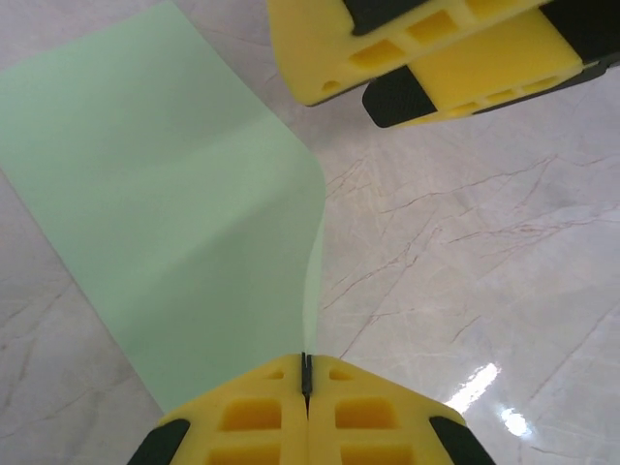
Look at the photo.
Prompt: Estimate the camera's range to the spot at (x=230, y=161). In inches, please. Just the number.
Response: 6.6

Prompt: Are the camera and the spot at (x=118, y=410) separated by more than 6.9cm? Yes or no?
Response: Yes

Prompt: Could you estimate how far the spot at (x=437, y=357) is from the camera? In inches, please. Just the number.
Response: 6.1

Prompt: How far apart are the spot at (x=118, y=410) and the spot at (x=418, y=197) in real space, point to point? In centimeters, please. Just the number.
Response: 14.8

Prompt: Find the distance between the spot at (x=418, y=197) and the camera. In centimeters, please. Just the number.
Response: 17.6

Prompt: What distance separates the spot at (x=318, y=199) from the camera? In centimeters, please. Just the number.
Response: 16.8

